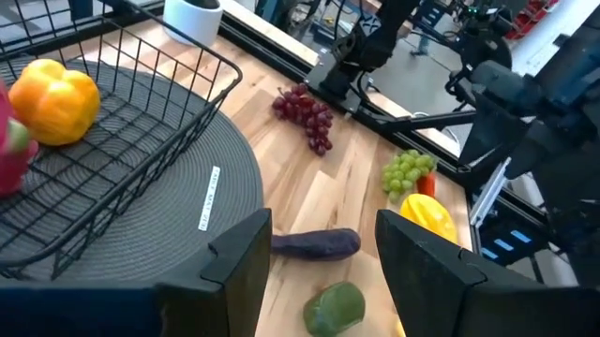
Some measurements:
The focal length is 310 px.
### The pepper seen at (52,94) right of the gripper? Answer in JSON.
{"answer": false}

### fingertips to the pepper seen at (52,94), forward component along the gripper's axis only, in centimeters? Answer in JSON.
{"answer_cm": 19.9}

